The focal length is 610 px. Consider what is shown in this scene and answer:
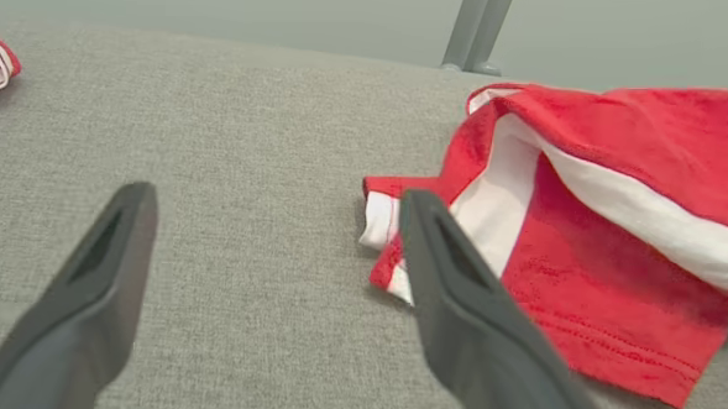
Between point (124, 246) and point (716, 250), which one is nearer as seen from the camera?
point (124, 246)

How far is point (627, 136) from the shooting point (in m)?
0.246

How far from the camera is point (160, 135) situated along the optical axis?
0.297 metres

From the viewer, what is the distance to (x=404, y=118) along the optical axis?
373mm

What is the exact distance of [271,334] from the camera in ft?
0.736

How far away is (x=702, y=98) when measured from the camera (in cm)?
29.4

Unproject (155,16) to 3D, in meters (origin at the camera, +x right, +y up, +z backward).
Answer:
(-0.247, 0.225, -0.680)

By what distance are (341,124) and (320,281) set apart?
0.414 ft

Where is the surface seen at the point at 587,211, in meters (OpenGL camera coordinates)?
(0.085, -0.002, -0.253)

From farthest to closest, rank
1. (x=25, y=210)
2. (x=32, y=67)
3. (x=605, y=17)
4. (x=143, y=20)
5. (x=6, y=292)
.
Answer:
(x=605, y=17) > (x=143, y=20) > (x=32, y=67) > (x=25, y=210) > (x=6, y=292)

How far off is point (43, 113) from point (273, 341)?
17.9 cm

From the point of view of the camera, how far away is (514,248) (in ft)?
0.825

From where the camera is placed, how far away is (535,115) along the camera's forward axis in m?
0.241

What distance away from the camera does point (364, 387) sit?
219 millimetres

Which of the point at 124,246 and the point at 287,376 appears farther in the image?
the point at 287,376

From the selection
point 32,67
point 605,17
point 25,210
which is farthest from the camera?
point 605,17

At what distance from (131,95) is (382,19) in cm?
45.9

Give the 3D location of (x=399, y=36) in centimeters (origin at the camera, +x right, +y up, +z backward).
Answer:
(4.1, 20.4, -74.4)

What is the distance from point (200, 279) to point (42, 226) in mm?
71

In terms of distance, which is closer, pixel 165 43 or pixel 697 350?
pixel 697 350

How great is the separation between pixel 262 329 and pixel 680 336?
0.159 m

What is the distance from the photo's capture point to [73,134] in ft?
0.928

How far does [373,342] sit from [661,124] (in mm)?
155
